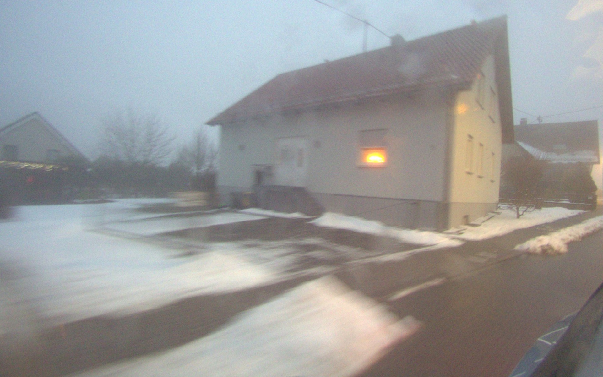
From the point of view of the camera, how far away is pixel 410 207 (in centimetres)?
1068

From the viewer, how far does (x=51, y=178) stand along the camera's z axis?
92.0 feet

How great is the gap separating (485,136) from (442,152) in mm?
4953

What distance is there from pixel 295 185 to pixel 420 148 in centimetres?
595

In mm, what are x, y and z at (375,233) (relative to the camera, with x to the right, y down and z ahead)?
(2320, 1400, 9329)

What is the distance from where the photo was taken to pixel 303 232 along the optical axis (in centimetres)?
899

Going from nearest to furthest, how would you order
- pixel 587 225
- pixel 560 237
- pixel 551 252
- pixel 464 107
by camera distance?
1. pixel 551 252
2. pixel 560 237
3. pixel 464 107
4. pixel 587 225

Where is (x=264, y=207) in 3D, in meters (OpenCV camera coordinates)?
(-1.69, 1.12, 15.86)

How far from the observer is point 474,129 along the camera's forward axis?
39.8ft

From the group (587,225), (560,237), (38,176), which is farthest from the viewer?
(38,176)

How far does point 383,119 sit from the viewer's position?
1183 centimetres

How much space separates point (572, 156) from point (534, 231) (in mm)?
29264

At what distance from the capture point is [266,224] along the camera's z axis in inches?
409

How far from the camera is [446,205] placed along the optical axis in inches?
398

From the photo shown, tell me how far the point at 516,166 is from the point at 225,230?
75.4 ft

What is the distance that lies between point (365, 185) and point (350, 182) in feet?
2.27

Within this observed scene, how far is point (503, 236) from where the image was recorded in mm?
9524

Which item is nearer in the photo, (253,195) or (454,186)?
(454,186)

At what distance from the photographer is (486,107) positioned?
13759 millimetres

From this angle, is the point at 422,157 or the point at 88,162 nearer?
the point at 422,157

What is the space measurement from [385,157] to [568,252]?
601 centimetres

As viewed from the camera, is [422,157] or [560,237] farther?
[422,157]

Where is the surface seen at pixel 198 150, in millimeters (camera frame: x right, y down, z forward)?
(-10506, -3585, 33146)
